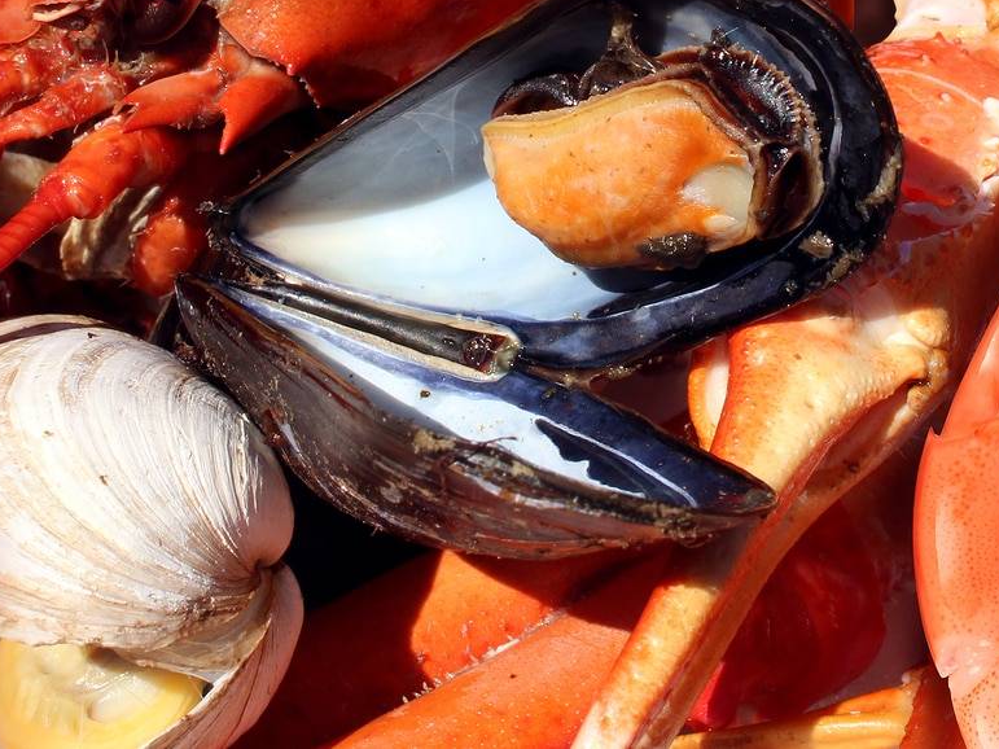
measured depth of the white clam shell at 92,495 (m) = 0.217
object width the mussel shell interior at 494,268 (m) = 0.034
the mussel shell interior at 494,268 estimated length (m) = 0.062
